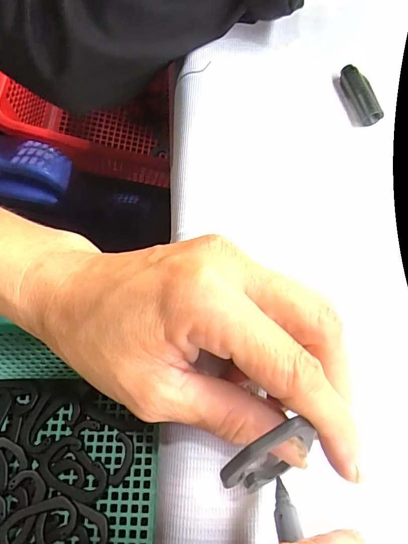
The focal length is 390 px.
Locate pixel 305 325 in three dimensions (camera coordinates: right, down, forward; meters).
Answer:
(0.033, 0.017, 0.127)

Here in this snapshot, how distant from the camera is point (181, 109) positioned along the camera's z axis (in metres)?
0.259

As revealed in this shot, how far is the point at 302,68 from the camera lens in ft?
0.905

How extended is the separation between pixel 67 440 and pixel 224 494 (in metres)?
0.186

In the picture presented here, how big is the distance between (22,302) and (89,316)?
37mm

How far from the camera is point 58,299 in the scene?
14.4 centimetres

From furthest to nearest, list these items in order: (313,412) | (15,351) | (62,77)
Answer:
(15,351) → (62,77) → (313,412)

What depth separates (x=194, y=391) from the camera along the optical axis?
0.439ft

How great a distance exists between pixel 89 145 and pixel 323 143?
22.4cm

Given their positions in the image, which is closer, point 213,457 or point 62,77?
point 213,457

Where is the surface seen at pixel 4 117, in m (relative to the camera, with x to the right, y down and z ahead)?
(-0.193, -0.150, 0.383)

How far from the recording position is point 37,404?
31.2 centimetres

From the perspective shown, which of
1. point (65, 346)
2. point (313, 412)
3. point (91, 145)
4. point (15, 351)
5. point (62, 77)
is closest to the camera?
point (313, 412)

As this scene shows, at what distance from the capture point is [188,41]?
0.794 ft

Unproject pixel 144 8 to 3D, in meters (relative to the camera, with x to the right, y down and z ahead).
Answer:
(-0.032, -0.143, 0.215)

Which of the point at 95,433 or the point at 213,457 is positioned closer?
the point at 213,457

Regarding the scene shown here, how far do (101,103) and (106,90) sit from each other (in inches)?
0.52

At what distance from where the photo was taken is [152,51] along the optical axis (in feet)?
0.757

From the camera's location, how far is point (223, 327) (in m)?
0.118

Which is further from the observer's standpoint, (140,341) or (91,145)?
(91,145)

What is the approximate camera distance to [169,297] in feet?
0.395

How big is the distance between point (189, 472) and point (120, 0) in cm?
23.5

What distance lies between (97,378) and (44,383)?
0.691 ft
